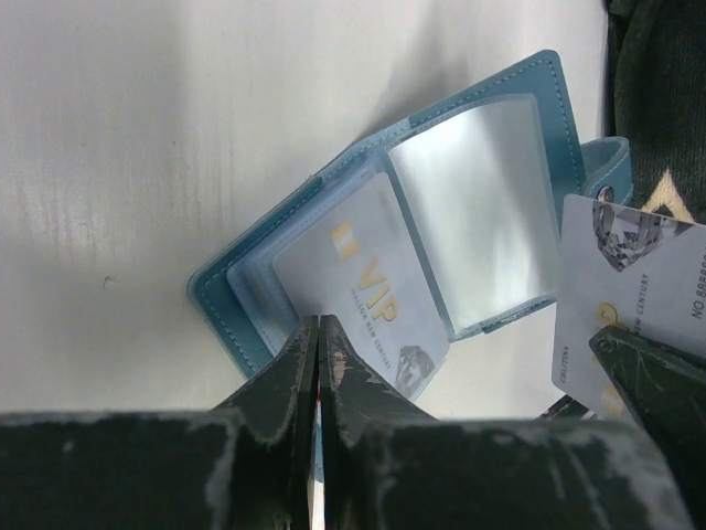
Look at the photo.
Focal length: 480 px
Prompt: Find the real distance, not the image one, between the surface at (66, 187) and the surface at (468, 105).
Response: 12.9 centimetres

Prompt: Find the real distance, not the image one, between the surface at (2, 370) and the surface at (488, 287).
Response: 16.3 centimetres

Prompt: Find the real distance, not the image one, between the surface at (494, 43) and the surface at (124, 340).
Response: 20.9 centimetres

